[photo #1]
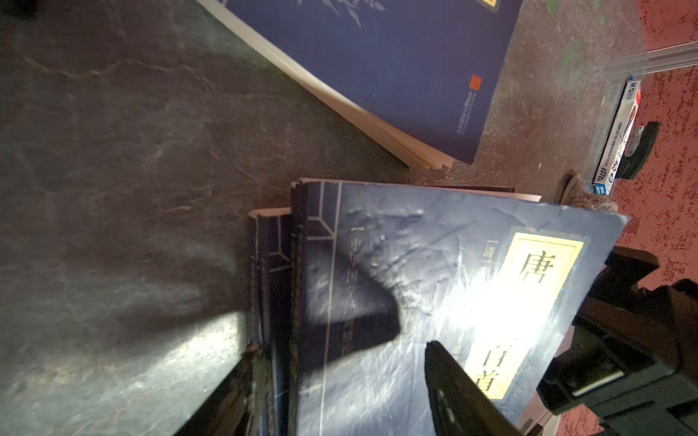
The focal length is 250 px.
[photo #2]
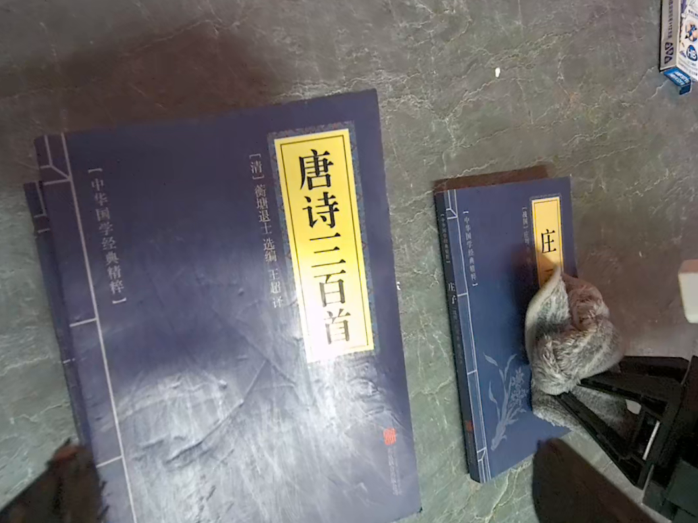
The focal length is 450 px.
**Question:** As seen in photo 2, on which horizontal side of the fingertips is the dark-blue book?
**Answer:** left

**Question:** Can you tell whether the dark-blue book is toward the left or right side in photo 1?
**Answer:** right

